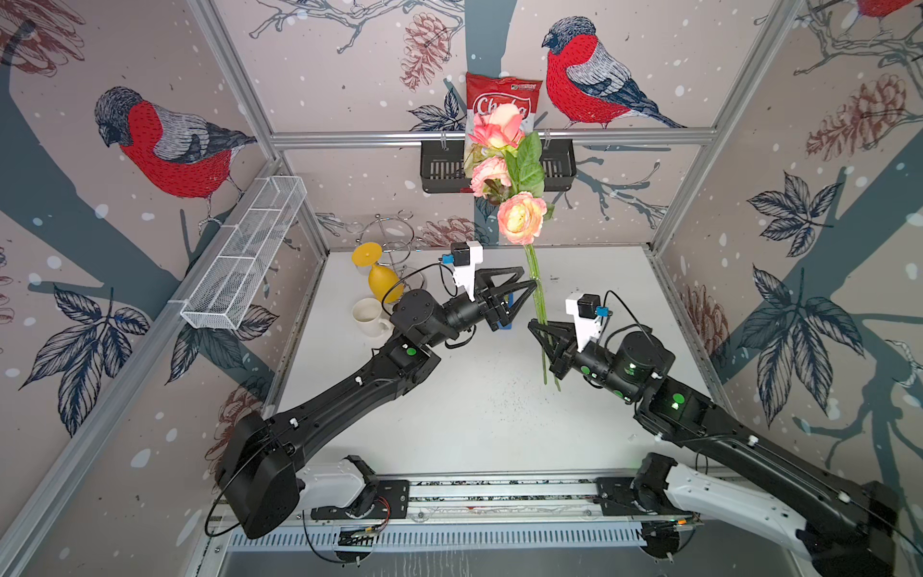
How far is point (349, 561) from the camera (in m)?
0.685
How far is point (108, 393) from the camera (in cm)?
52.9
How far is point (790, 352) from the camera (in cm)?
73.8
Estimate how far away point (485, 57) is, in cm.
84.3
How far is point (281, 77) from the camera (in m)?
0.845
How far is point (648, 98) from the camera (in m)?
0.902
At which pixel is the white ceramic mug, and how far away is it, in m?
(366, 313), 0.984 m
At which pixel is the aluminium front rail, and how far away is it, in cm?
(554, 497), 75.9 cm
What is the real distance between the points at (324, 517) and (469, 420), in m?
0.358
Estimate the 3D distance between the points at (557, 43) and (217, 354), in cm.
105.2
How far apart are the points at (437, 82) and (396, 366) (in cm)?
70.8
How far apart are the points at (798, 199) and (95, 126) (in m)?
1.258
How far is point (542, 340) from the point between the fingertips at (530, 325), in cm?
3.6
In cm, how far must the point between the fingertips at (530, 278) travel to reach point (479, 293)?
9.6
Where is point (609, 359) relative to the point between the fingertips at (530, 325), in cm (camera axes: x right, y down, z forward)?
11.8, 4.7, -7.1
